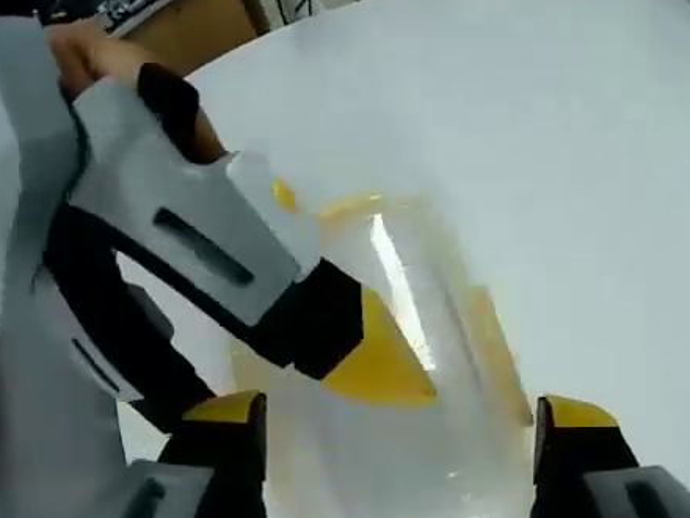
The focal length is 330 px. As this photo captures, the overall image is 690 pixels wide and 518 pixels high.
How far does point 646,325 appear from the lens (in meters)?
0.149

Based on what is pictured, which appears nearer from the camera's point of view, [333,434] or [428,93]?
[333,434]

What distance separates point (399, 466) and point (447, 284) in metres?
0.120

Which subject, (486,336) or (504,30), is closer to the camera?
(486,336)

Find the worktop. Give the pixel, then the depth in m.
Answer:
(599, 104), 0.221 m

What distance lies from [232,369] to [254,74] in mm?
347

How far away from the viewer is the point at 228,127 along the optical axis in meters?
0.332

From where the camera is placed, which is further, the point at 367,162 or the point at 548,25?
the point at 548,25

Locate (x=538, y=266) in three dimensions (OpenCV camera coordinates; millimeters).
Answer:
(126, 6, 189)

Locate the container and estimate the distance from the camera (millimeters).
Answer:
[395,481], 165 millimeters

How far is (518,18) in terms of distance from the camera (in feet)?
0.982

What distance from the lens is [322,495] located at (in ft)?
0.563

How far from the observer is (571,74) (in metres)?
0.243

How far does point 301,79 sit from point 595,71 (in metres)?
0.332

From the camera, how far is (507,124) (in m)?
0.238

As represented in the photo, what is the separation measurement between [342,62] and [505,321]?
12.48 inches

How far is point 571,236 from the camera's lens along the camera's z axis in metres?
0.189

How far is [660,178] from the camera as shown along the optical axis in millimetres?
178

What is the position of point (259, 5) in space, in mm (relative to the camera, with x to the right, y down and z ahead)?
(-610, -1547, 1570)
